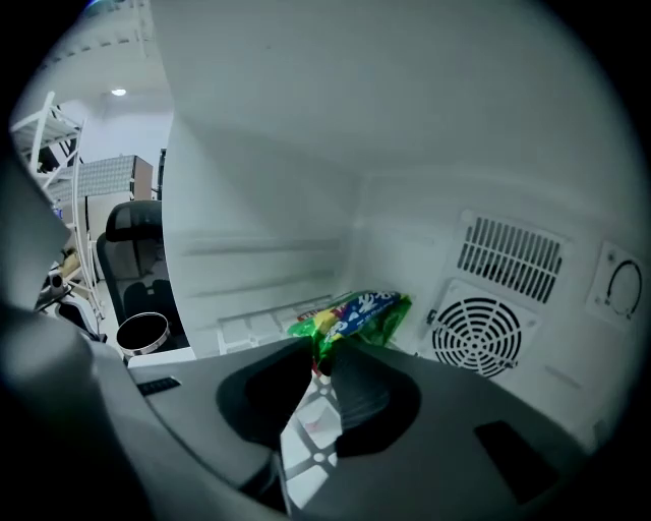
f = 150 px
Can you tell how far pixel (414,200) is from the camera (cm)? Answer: approx. 12.9 cm
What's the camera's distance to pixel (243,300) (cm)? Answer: approx. 14.6 cm
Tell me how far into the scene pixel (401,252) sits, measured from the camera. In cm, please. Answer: approx. 14.8 cm
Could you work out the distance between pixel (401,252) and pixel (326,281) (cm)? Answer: approx. 10.0 cm
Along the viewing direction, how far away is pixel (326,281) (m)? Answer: approx. 0.201 m
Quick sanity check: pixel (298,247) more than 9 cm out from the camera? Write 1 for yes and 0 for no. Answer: 1
